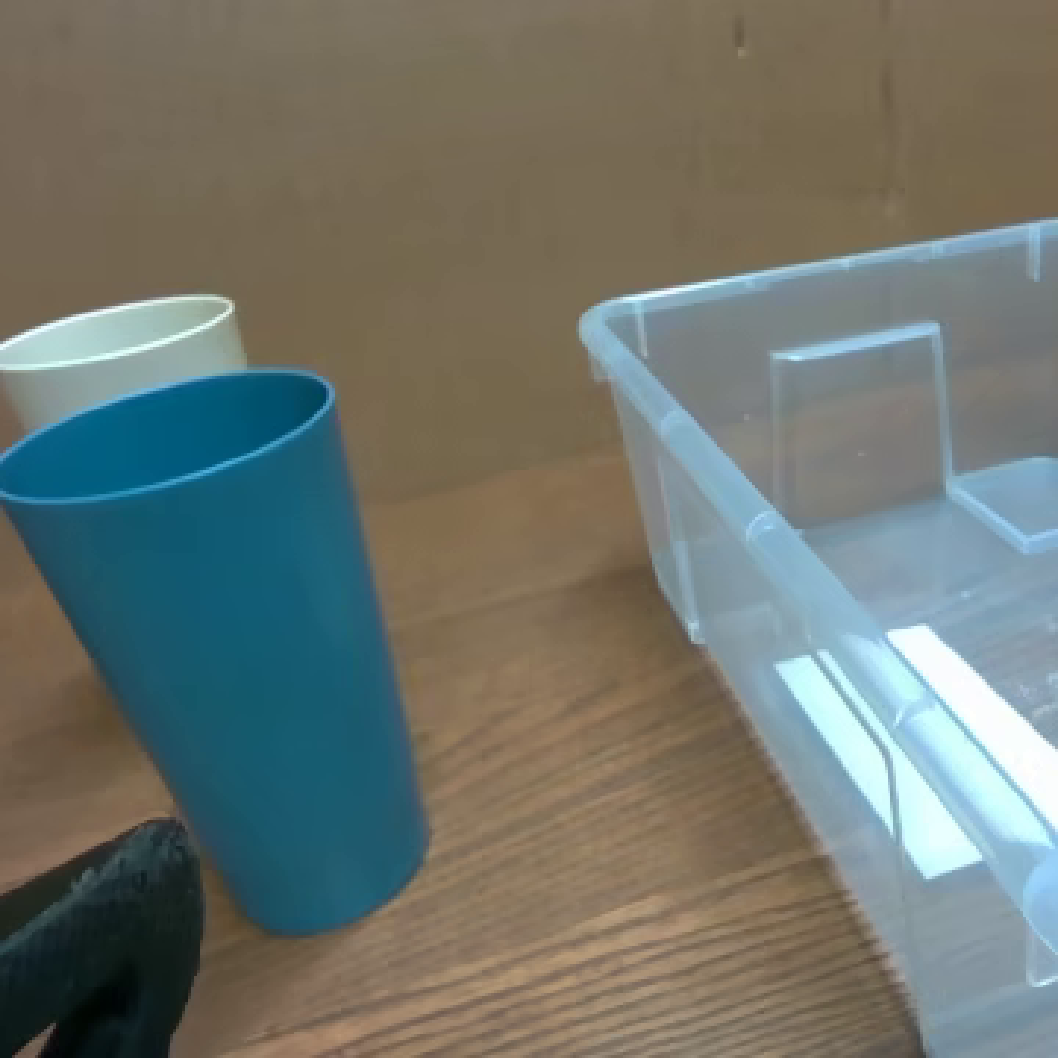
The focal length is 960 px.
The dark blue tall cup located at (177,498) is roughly 0.08 meters across.
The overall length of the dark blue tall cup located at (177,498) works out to 0.18 meters.
